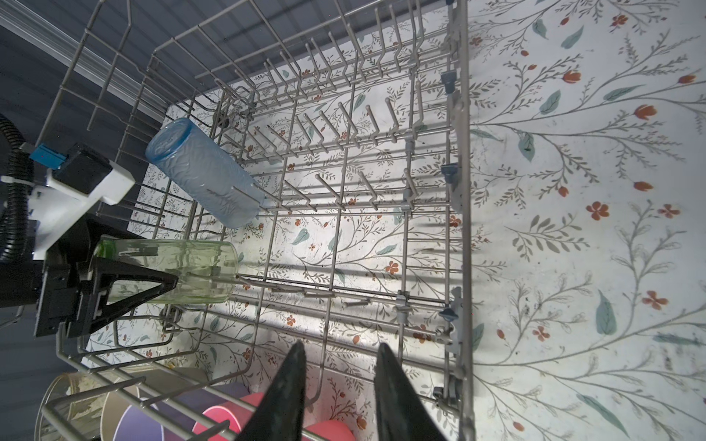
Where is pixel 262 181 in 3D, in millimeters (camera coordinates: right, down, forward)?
(-144, -58, 461)

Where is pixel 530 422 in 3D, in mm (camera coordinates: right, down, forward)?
(169, 173, 219)

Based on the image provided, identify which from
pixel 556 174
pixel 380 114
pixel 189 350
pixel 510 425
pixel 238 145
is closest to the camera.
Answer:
pixel 510 425

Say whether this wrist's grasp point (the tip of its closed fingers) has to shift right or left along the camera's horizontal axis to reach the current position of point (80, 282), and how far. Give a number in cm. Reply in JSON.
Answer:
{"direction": "left", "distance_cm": 23.3}

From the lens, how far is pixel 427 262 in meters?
0.29

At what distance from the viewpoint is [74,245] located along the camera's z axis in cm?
23.2

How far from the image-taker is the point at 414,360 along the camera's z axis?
27.2cm

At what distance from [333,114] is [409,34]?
0.17 metres

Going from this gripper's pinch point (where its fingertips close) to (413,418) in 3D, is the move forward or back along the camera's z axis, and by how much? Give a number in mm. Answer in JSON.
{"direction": "back", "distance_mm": 31}

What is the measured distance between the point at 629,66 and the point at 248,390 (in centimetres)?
58.7

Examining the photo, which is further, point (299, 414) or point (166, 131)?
point (166, 131)

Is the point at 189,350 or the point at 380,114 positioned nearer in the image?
the point at 380,114

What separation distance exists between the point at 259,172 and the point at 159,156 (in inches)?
7.73

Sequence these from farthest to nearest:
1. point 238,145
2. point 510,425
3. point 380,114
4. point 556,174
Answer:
point 238,145, point 380,114, point 556,174, point 510,425

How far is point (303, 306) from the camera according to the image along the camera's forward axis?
0.35m

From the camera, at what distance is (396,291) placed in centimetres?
30.2

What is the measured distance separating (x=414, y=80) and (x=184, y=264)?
15.55 inches

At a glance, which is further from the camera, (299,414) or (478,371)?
(478,371)

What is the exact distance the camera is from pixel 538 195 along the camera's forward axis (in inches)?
10.39

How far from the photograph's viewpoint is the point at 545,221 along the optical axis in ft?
0.84

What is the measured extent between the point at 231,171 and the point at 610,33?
476mm

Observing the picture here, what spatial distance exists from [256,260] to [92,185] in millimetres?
233

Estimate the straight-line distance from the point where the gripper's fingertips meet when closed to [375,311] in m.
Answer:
0.22

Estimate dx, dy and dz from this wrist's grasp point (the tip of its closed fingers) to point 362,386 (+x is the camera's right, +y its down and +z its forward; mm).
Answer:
(27, 138, 194)

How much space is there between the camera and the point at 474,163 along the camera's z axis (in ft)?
0.99

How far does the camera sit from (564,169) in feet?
0.85

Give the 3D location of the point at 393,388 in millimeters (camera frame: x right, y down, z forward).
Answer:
(16, 50, 75)
